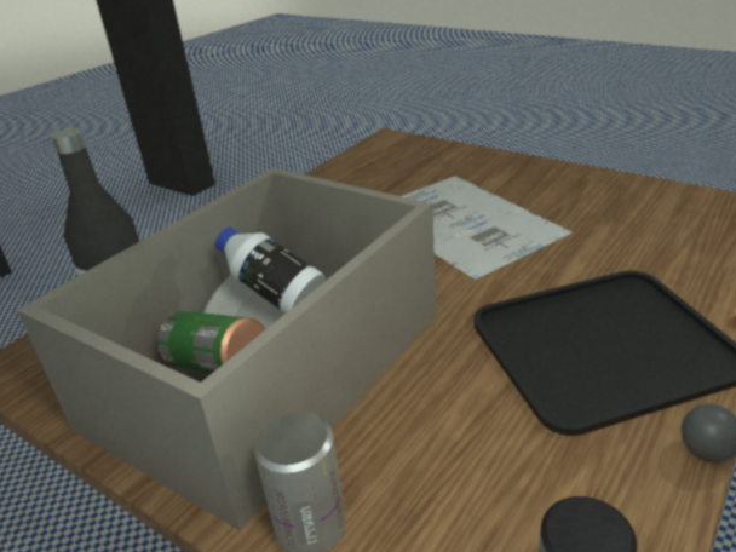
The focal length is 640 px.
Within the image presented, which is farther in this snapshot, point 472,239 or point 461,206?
point 461,206

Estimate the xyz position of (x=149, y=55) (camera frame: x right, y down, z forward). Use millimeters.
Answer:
(-882, -895, 2640)

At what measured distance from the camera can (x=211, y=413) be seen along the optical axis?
54.6 centimetres

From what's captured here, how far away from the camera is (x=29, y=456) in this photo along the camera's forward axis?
1.715 m

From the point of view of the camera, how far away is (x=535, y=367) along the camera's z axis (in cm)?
76.7

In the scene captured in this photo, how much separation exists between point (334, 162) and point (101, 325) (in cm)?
71.3

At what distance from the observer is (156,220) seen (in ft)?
9.143

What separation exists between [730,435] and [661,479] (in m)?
0.078

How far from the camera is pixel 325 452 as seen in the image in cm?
53.7

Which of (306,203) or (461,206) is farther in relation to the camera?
(461,206)

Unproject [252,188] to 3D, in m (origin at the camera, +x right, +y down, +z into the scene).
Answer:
(-0.155, -0.118, 0.874)

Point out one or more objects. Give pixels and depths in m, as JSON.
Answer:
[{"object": "bottle", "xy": [269, 268], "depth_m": 0.713}, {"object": "can", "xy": [302, 483], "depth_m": 0.534}]

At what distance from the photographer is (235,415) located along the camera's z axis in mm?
573

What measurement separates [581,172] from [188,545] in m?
0.940

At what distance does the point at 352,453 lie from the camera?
2.258ft

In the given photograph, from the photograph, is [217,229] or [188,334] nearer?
[188,334]

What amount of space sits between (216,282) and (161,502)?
0.298m

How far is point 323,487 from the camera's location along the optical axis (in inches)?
21.61
